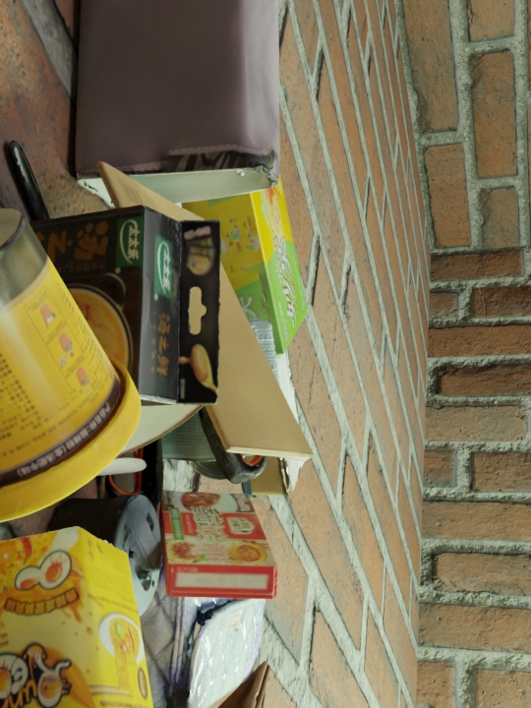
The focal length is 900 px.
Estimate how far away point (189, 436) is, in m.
0.716
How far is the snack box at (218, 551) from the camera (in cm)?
67.3
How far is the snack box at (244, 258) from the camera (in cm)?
88.9
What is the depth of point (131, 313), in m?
0.515
